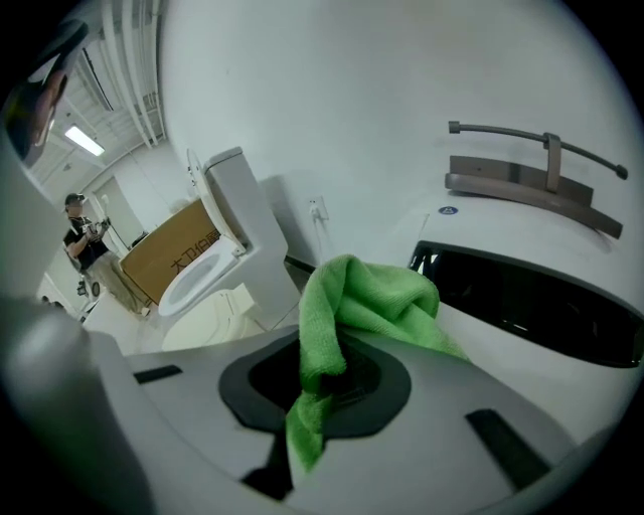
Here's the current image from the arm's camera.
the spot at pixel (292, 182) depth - 48.9 cm
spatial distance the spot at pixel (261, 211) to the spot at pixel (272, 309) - 40.9 cm
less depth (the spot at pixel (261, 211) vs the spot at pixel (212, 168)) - the spot at pixel (212, 168)
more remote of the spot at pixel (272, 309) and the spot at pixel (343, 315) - the spot at pixel (272, 309)
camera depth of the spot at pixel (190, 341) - 24.6 cm
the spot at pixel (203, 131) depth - 67.9 cm
